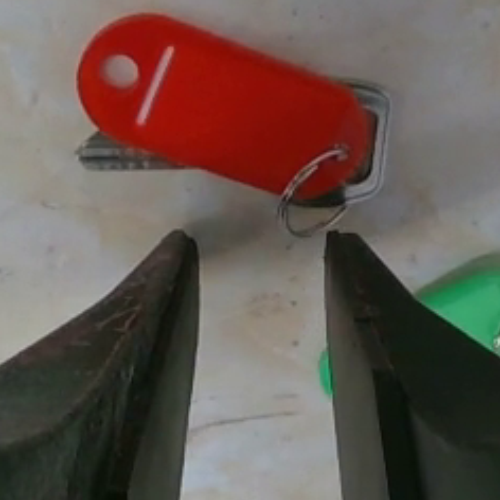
Prompt: Pulling the green key at (494, 306) toward the side edge of the photo it's farthest from: right or left? Format: JSON
Response: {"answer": "left"}

Prompt: To switch this shot from landscape to portrait, suppose you rotate it a quarter turn to the left, counterclockwise. Would the green key at (494, 306) then sit above or below the red key at (174, 90)? Format: JSON
Response: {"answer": "above"}

